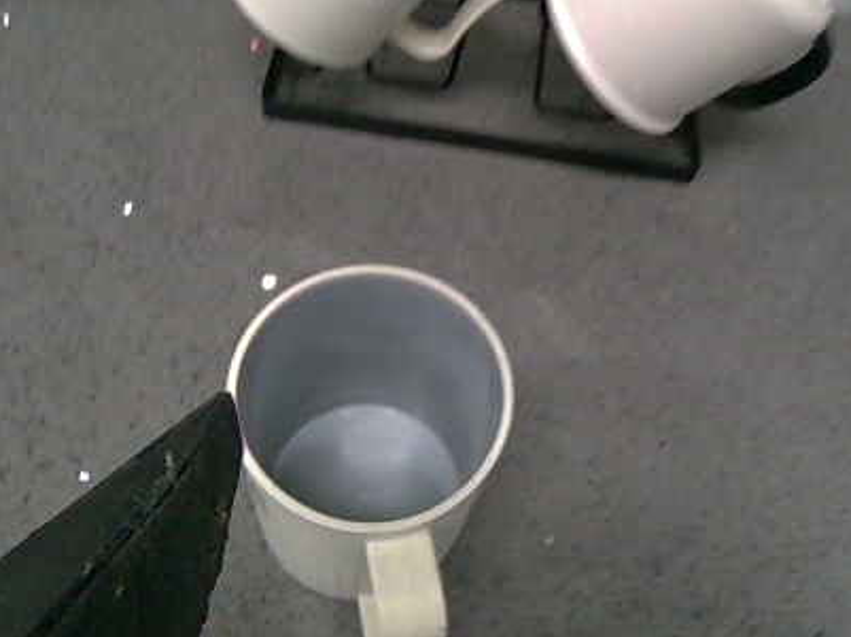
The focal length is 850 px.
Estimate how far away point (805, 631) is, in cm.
31.2
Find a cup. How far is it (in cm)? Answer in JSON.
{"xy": [372, 374], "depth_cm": 32.2}
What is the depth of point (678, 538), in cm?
32.5
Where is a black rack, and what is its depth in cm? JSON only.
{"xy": [383, 100], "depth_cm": 43.2}
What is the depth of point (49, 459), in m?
0.301
